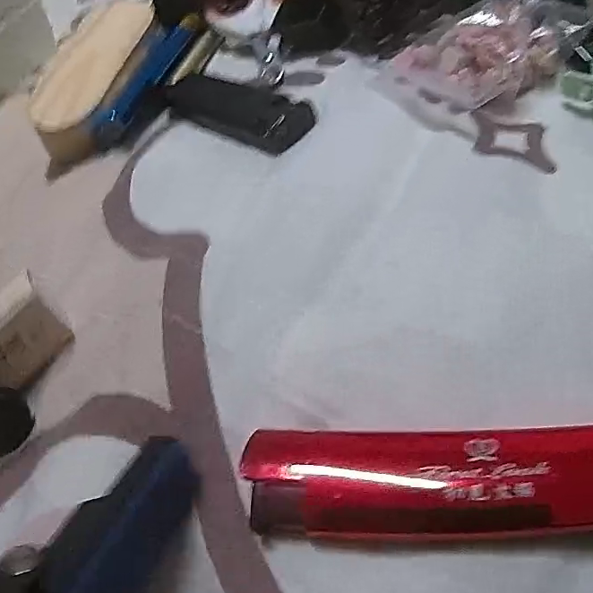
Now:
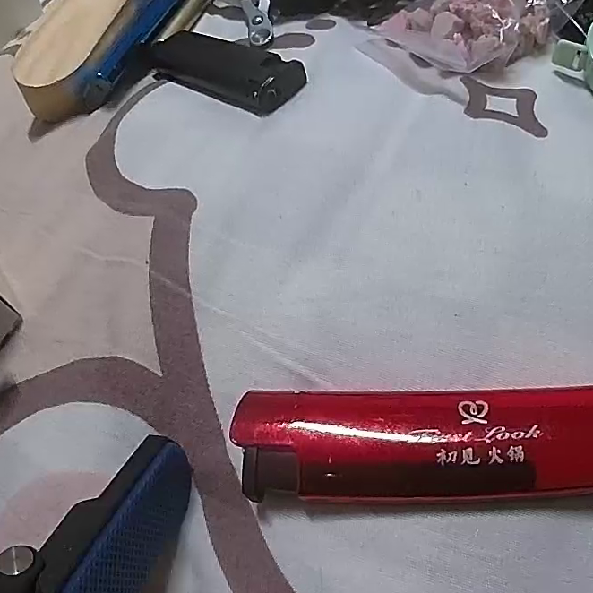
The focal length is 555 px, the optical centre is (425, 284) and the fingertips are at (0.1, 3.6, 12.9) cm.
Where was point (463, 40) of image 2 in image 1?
[470, 75]
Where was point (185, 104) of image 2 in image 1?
[198, 145]
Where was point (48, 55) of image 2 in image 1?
[62, 98]
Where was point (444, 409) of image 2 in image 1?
[452, 447]
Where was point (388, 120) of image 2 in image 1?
[396, 158]
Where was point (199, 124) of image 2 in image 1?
[211, 165]
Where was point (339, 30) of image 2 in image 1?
[349, 66]
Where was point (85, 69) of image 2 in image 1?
[99, 111]
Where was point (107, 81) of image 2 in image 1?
[121, 122]
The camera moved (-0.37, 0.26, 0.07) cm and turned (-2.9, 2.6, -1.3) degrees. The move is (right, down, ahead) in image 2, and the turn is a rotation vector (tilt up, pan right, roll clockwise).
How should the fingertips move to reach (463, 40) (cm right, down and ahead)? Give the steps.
In image 1: (470, 75)
Lens distortion: large, but it mostly cancels out here
Without the rotation = (470, 75) rotated by (2.9, -2.6, 1.3) degrees = (451, 44)
Disparity in x = 451 − 463 = -12 px
Pixels from centre = 451 − 425 = 26 px
Depth = (focal length × move right − pixels from centre × move ahead) ÷ disparity = (555 × (-0.37) − 26 × 0.07) ÷ (-12) = (-205.35 − 1.82) ÷ (-12) = -207.17 ÷ (-12) = 17.3 cm
Right of the camera ≈ 1.3 cm
Down from the camera ≈ -8.1 cm
Offset = (right, down, depth) − fingertips = (1.3, -8.1, 17.3) − (0.1, 3.6, 12.9) = (1.2, -11.7, 4.4) cm
Would the fingertips close on that exact spot? no
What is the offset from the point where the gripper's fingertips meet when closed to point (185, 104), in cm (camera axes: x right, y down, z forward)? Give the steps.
In image 1: (198, 145)
Lens distortion: too large to triangulate
Estimated depth ≈ 17.8 cm
Right of the camera ≈ -8.6 cm
Down from the camera ≈ -6.4 cm
Offset = (right, down, depth) − fingertips = (-8.6, -6.4, 17.8) − (0.1, 3.6, 12.9) = (-8.7, -10.0, 4.9) cm
Would the fingertips close on that exact spot? no
